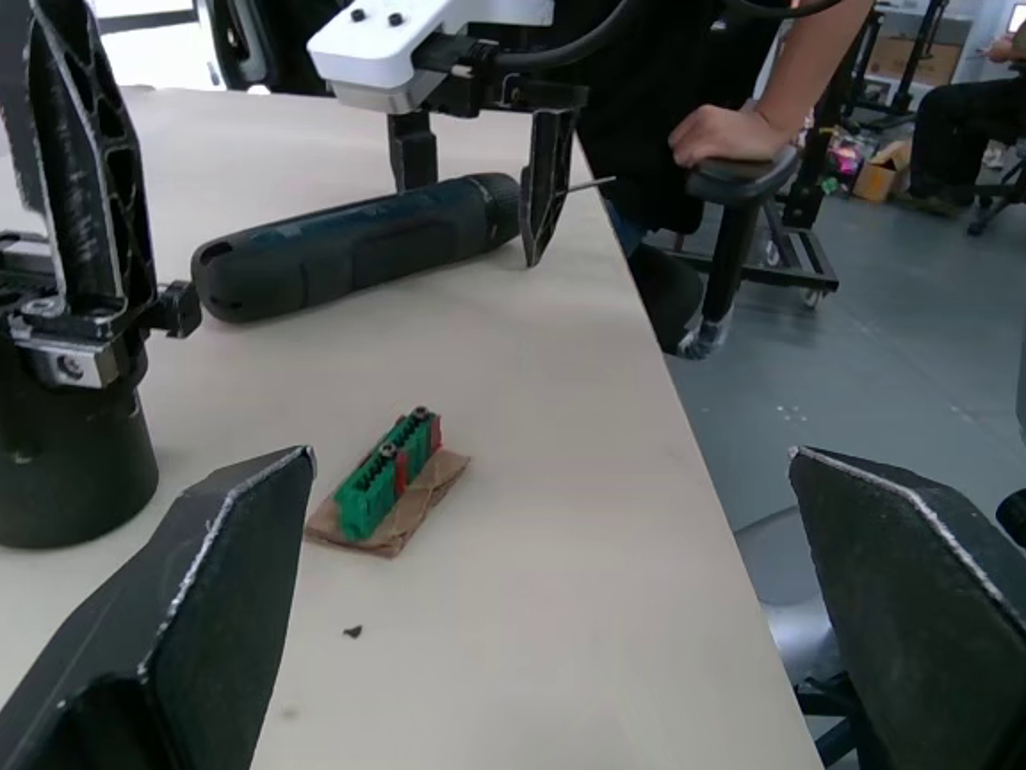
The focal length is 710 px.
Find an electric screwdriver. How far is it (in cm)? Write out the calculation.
Position in the image: (291, 266)
Edges: (349, 206), (369, 285)
Apparent size = sqrt((369 - 349)**2 + (285 - 206)**2) = 81 px
Actual size ~ 3.6 cm
Distance from the camera = focal length * actual size / apparent size = 710 * 3.6 / 81 = 31.6 cm
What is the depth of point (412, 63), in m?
0.26
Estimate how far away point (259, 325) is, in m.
0.31
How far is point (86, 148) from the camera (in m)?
0.14
